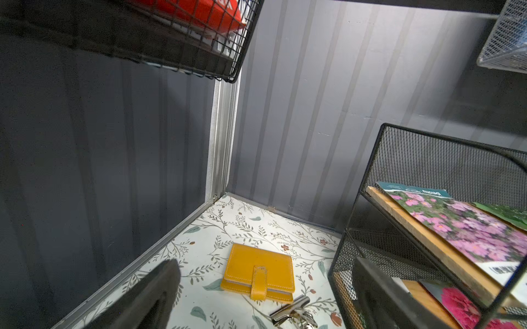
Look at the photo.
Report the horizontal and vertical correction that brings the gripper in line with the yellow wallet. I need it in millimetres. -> For the TCP to aim directly at the yellow wallet, the required in-plane correction is 6 mm to the left and 174 mm down.
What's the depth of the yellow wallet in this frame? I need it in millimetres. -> Seen from the camera, the yellow wallet lies at a depth of 280 mm.
